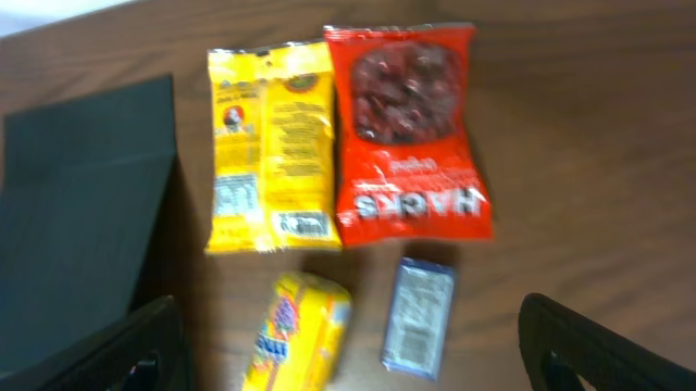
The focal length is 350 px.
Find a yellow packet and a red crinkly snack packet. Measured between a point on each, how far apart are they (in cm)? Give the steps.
Yellow packet: pixel (272, 83), depth ≈ 28.6 cm
Red crinkly snack packet: pixel (414, 194), depth ≈ 25.4 cm
Gap in the image plane ≈ 14.2 cm
Depth gap = 28.6 - 25.4 = 3.2 cm
Distance = sqrt(gap in the image plane^2 + depth gap^2) = sqrt(14.2^2 + 3.2^2) = 14.6 cm
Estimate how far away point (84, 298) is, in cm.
26.0
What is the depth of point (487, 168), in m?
0.266
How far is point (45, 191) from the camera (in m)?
0.341
